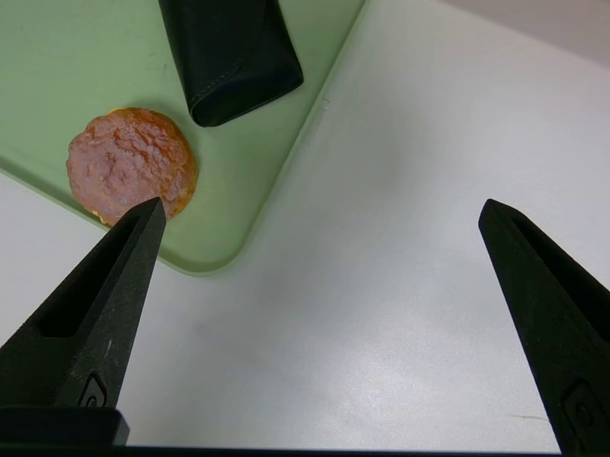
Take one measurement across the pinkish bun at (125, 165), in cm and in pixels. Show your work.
Real size ≈ 7.2 cm
Edge pixels: (66, 172), (195, 158)
Size in pixels = √((195 − 66)² + (172 − 158)²) = 130 px
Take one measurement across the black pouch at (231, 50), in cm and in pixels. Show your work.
Real size ≈ 7.0 cm
Edge pixels: (176, 66), (288, 34)
Size in pixels = √((288 − 176)² + (66 − 34)²) = 116 px
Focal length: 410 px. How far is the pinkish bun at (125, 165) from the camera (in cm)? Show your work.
Distance = focal length × real size / size in pixels = 410 × 7.2 / 130 = 22.7 cm
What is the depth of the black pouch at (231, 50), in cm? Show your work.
Distance = focal length × real size / size in pixels = 410 × 7.0 / 116 = 24.7 cm
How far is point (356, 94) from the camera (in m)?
0.263
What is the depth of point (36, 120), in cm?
29.2
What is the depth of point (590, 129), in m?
0.244
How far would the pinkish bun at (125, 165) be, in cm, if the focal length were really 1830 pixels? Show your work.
Distance = focal length × real size / size in pixels = 1830 × 7.2 / 130 = 101.4 cm
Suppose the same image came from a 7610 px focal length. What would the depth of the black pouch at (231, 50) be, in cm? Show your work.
Distance = focal length × real size / size in pixels = 7610 × 7.0 / 116 = 459.2 cm
